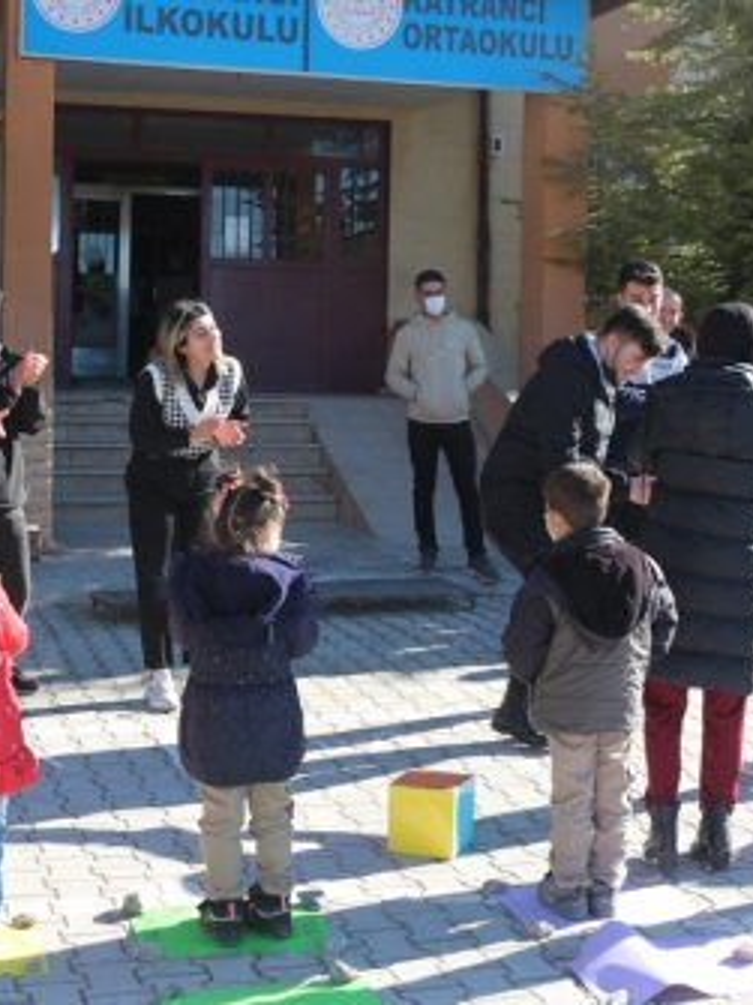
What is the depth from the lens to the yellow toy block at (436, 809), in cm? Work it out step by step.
Opposite edges: (431, 768), (431, 860)
Actual span parallel to the image plane ≈ 29.1 cm
Apparent span = 860 - 768 = 92 px
Focal length ≈ 1680 px
Distance = focal length × actual span / apparent span = 1680 × 29.1 / 92 = 531.4 cm
